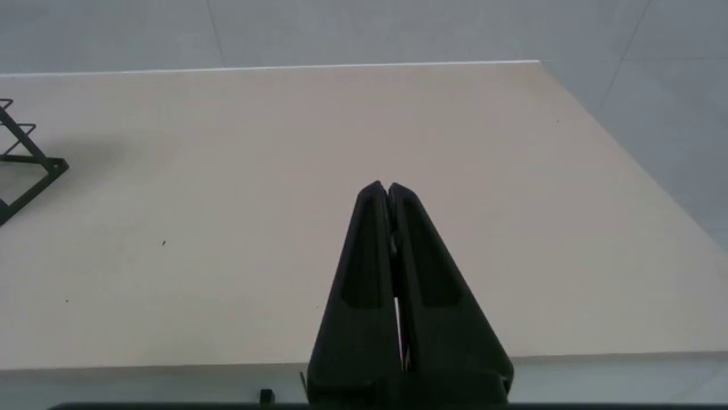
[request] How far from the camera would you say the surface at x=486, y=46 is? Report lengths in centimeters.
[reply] Approximately 76.4 cm.
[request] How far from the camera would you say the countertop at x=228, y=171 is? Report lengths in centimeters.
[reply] Approximately 48.8 cm.
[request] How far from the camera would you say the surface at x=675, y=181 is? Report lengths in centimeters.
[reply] Approximately 103.9 cm.
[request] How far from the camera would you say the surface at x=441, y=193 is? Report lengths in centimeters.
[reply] Approximately 46.3 cm.
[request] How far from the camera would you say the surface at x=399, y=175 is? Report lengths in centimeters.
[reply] Approximately 48.5 cm.
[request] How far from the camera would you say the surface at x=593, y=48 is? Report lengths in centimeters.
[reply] Approximately 77.6 cm.
